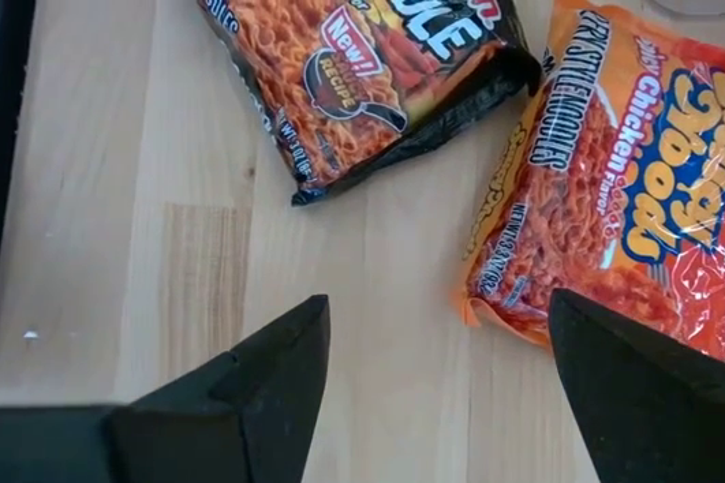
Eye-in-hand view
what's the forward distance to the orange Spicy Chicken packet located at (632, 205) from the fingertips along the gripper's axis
5.2 cm
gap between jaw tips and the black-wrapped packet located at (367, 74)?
9.3 cm
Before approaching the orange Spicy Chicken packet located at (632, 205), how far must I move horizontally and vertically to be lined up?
right by 7.3 cm, up by 1.5 cm
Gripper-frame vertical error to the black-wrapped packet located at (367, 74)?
up by 5.7 cm
